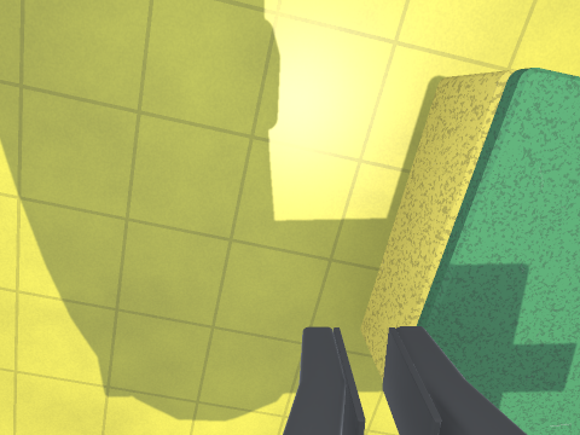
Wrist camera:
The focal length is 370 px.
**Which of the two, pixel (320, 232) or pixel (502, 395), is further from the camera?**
I'd go with pixel (320, 232).

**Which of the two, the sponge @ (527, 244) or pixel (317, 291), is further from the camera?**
I'd go with pixel (317, 291).

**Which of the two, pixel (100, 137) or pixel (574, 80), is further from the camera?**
I'd go with pixel (100, 137).

